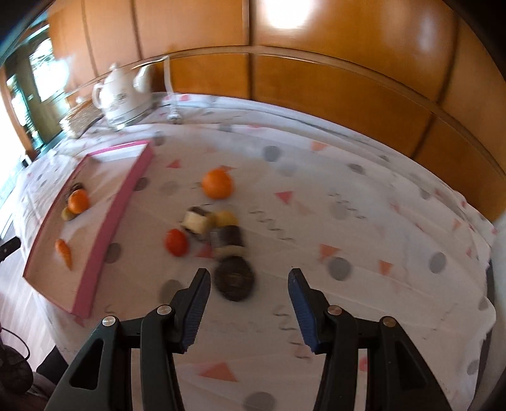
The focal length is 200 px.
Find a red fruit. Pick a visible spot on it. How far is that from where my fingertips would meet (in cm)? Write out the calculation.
Where the fingertips would meet: pixel (250, 274), depth ≈ 12.9 cm
Red fruit: pixel (176, 242), depth ≈ 19.7 cm
Forward = object depth - fingertip depth = 19.7 - 12.9 = 6.8 cm
Right of the fingertips ≈ -7.8 cm
Down from the fingertips ≈ -1.4 cm
Straight-line distance = √(forward² + right² + down²) = √(6.8² + (-7.8)² + (-1.4)²) = 10.4 cm
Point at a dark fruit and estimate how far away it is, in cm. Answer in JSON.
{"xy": [235, 278], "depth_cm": 17.7}
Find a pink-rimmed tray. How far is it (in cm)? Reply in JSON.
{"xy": [104, 234], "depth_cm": 19.7}
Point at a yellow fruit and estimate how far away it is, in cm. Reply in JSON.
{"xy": [226, 218], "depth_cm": 21.5}
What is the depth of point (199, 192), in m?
0.264
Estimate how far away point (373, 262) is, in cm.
20.2
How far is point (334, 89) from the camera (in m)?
0.284
